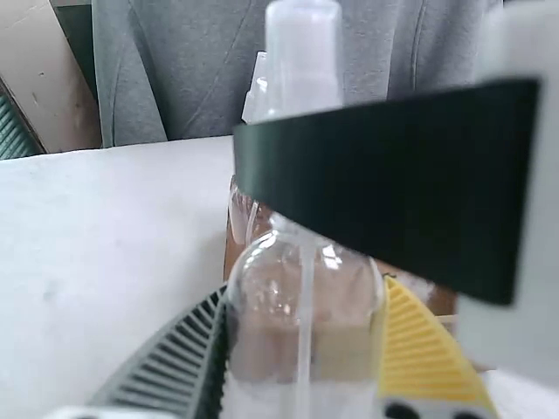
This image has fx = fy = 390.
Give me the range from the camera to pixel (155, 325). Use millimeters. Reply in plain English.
The estimated depth of pixel (155, 325) from the camera is 265 mm.
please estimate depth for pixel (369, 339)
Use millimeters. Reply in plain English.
From the lens, pixel (369, 339) is about 101 mm away.
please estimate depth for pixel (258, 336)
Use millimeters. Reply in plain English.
In this image, the depth of pixel (258, 336) is roughly 103 mm.
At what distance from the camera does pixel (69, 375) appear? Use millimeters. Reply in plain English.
The scene depth at pixel (69, 375) is 239 mm.
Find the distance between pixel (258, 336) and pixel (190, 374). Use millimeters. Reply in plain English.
Measured point to point, pixel (258, 336) and pixel (190, 374) are 24 mm apart.
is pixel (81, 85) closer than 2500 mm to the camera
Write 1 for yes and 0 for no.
1
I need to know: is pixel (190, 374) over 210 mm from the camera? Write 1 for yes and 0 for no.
0
